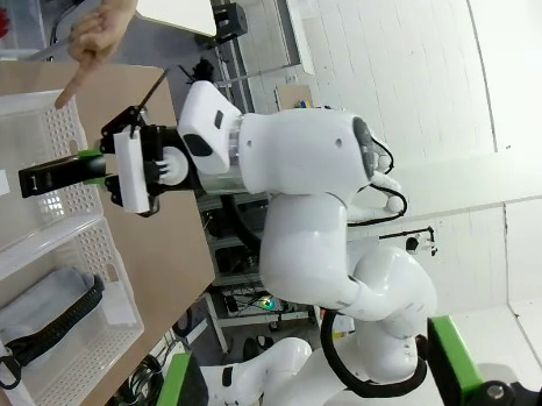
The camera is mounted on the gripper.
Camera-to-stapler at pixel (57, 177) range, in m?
0.46

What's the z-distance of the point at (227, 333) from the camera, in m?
2.70

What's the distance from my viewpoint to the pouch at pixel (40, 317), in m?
0.54

